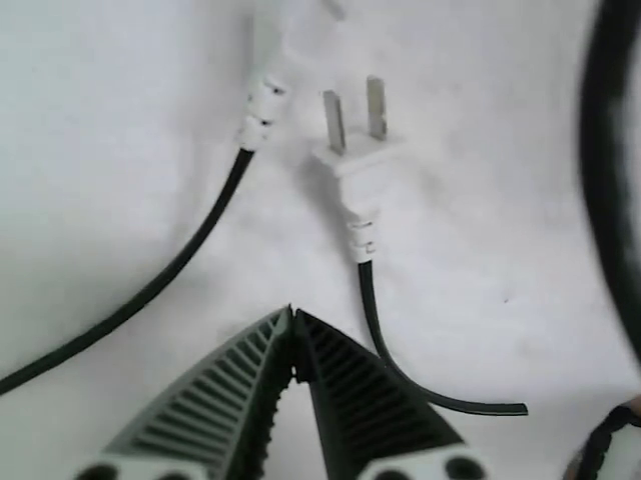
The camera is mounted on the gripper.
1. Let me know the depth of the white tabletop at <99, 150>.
10.4 centimeters
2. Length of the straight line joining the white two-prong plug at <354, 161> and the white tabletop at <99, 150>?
6.1 centimeters
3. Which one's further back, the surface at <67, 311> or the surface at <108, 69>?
the surface at <67, 311>
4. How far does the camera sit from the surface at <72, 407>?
14.5 centimeters
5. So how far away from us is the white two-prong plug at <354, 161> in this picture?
11.9 centimeters
